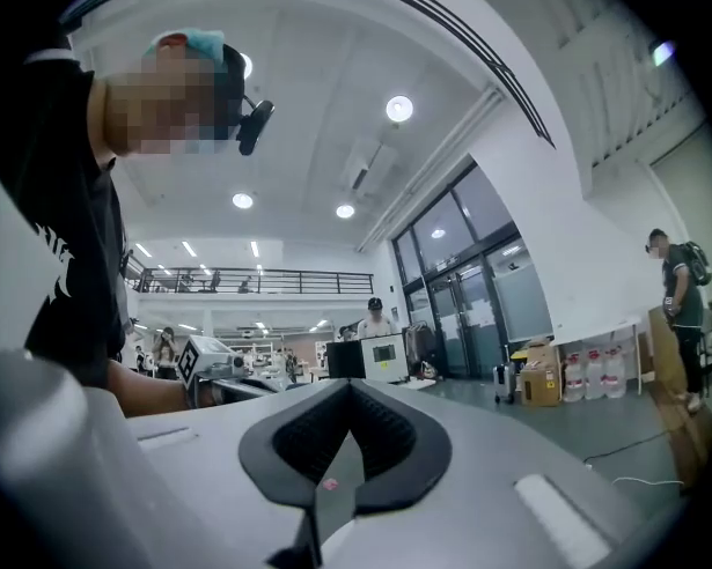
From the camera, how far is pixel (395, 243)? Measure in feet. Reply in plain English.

Pixel (395, 243) is at a depth of 19.6 feet.

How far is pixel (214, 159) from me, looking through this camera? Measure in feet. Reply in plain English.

The distance from the camera to pixel (214, 159) comes out to 9.5 feet.

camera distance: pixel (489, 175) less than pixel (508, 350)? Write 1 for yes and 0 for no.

0

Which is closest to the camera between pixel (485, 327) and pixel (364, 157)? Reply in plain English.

Between pixel (485, 327) and pixel (364, 157), the one closer to the camera is pixel (485, 327).

